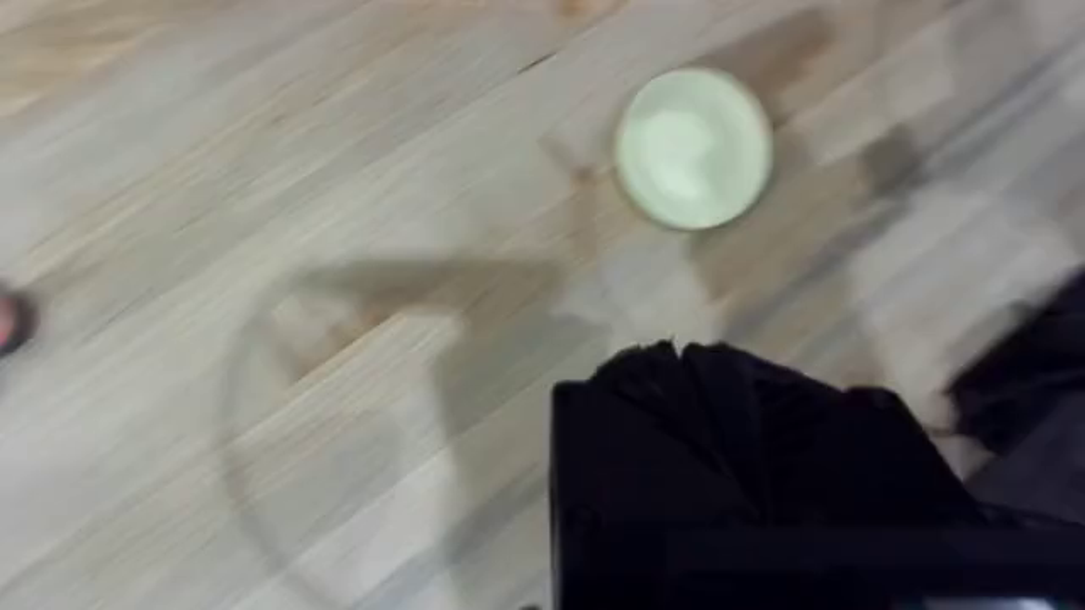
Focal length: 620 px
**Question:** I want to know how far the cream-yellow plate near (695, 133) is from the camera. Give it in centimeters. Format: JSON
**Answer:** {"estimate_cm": 44.7}

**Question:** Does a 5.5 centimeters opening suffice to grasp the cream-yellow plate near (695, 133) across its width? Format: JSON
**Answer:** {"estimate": false}

